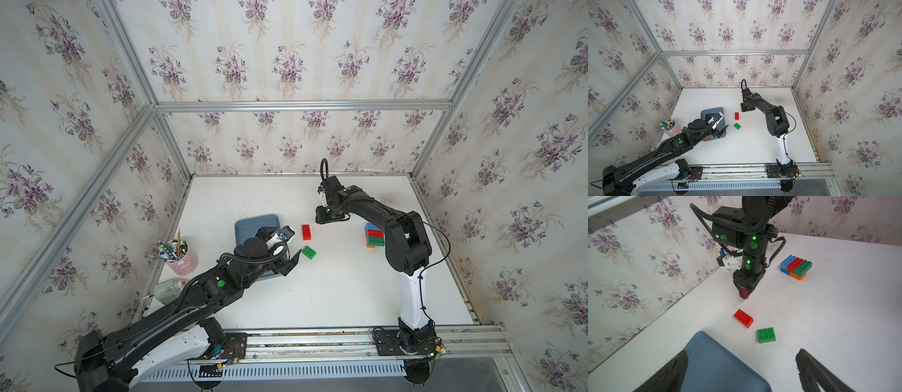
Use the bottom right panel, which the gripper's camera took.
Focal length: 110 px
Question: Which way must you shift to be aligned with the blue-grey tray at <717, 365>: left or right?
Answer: left

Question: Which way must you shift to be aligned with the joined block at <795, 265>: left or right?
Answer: right

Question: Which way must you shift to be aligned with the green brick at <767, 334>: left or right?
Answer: right

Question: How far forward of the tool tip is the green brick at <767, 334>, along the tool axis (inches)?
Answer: 6 in

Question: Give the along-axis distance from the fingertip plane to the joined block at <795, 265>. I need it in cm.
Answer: 36 cm

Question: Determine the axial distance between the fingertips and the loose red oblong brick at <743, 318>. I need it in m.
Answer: 0.23 m

